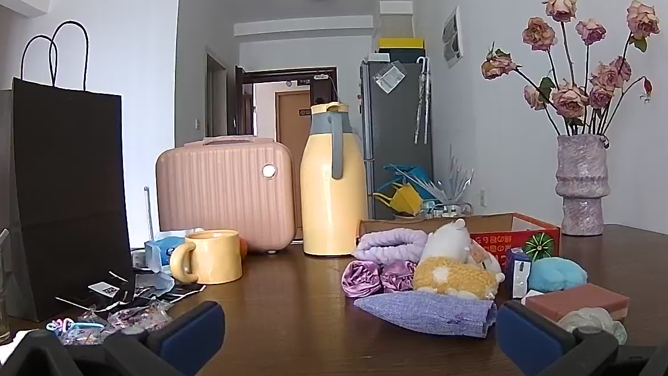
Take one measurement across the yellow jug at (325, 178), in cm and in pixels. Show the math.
Physical size ≈ 13.4 cm
Edge pixels: (299, 180), (364, 177)
Apparent size = √((364 - 299)² + (180 - 177)²) = 65 px
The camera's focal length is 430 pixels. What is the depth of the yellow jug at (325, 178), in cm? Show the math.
Depth = focal length · physical size / apparent size = 430 · 13.4 / 65 = 88.6 cm
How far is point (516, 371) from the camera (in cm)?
33.5
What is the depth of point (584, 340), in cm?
8.6
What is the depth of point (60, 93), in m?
0.504
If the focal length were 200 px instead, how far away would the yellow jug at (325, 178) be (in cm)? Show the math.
Depth = focal length · physical size / apparent size = 200 · 13.4 / 65 = 41.2 cm
